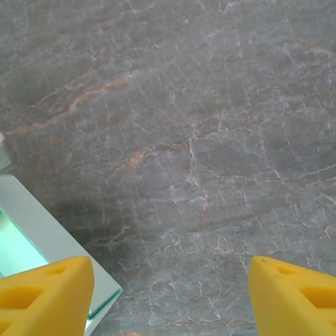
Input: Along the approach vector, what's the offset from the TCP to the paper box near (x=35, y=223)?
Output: 10.8 cm
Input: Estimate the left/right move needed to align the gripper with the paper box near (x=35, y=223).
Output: Left 10.9 cm
